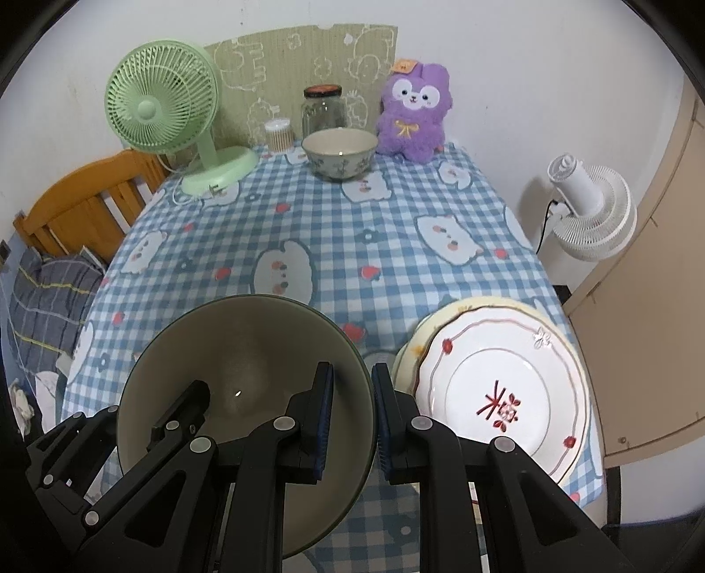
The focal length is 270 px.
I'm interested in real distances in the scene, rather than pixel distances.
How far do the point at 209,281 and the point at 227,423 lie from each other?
226mm

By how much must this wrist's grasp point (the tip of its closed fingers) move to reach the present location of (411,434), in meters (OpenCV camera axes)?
(0.017, 0.003, -0.055)

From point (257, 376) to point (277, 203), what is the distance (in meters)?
0.32

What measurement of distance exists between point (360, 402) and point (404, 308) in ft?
0.65

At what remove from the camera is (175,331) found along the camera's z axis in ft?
0.40

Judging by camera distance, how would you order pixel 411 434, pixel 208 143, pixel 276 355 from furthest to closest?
pixel 208 143 → pixel 276 355 → pixel 411 434

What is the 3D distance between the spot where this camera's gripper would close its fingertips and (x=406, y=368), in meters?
0.09

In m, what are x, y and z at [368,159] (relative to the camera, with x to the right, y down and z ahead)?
(0.027, -0.223, 0.381)

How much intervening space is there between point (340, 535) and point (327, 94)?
60.5 centimetres

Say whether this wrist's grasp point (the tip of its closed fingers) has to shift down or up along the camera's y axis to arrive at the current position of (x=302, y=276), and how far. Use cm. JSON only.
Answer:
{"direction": "up", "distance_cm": 6.7}

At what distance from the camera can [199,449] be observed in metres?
0.06

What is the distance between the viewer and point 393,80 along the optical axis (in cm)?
38.7

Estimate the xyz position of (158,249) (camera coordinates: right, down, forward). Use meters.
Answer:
(-0.309, -0.086, 0.352)

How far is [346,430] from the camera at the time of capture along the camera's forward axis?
0.342ft

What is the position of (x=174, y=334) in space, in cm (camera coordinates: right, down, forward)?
(-9.5, 1.7, 12.3)

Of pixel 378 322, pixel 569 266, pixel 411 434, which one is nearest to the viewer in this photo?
pixel 411 434

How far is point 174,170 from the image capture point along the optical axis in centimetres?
51.1

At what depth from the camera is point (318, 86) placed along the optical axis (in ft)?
1.30

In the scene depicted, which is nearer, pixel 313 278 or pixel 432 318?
pixel 432 318

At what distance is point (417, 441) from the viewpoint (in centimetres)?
7.2

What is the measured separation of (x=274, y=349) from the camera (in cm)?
14.2

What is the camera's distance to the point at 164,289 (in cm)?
30.8

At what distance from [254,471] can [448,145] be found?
672 millimetres

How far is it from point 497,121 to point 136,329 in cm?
82.3

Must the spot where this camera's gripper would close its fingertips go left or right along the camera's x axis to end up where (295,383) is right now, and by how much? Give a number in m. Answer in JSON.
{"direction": "left", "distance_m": 0.031}

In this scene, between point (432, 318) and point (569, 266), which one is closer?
point (432, 318)
